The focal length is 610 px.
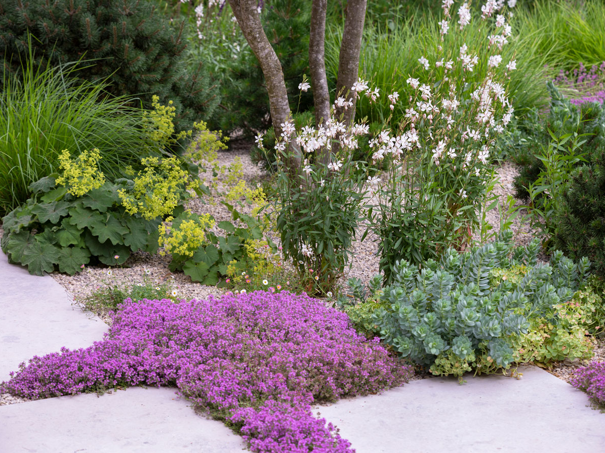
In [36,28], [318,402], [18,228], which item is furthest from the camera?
[36,28]

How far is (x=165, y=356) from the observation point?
2.99 metres

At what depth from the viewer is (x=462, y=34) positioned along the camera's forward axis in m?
6.16

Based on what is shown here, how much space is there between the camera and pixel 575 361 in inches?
128

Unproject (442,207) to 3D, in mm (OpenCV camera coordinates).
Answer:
(890, -124, 3898)

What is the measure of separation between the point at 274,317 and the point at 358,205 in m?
0.90

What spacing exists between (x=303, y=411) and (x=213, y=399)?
40 cm

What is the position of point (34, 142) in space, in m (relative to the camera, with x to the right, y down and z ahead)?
(-2.04, -0.64, 4.69)

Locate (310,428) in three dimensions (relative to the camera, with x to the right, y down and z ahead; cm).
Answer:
(3, 80, 244)

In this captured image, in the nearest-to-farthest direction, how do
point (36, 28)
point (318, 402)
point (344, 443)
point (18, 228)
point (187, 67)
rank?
1. point (344, 443)
2. point (318, 402)
3. point (18, 228)
4. point (36, 28)
5. point (187, 67)

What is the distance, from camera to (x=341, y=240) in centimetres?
365

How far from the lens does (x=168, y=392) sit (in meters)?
2.85

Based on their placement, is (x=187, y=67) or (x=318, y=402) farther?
(x=187, y=67)

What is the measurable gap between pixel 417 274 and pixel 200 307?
4.01ft

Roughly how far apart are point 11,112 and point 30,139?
315 mm

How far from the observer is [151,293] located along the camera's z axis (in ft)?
12.3

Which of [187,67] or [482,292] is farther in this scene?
[187,67]

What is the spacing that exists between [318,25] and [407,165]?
1124 mm

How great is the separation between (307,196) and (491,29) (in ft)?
17.6

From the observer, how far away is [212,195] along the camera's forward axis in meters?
5.47

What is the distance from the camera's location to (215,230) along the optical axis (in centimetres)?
498

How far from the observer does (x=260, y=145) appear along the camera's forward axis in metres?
3.61
